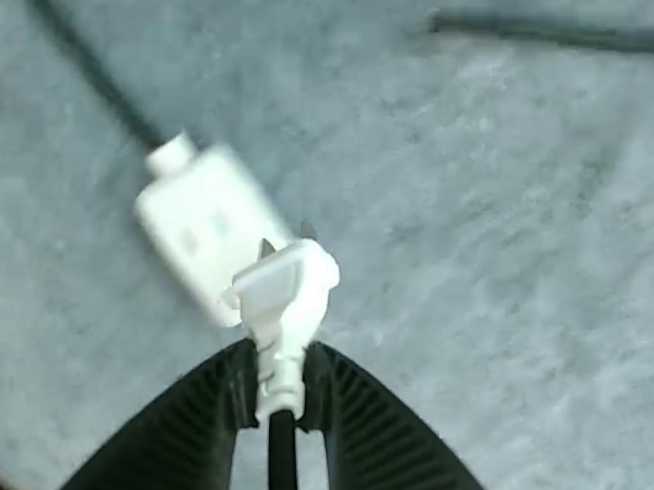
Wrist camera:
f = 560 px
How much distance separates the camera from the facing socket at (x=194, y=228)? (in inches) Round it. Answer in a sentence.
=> The facing socket at (x=194, y=228) is at a depth of 7 in.
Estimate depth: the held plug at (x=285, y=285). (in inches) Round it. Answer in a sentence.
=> The range from the camera to the held plug at (x=285, y=285) is 5 in.
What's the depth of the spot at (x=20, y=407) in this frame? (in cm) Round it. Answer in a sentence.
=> In this image, the depth of the spot at (x=20, y=407) is roughly 23 cm.
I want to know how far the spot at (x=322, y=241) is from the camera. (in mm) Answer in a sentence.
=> Along the camera's viewing axis, the spot at (x=322, y=241) is 195 mm out.
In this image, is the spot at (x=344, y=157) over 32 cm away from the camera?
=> no
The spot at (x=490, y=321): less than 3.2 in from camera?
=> no
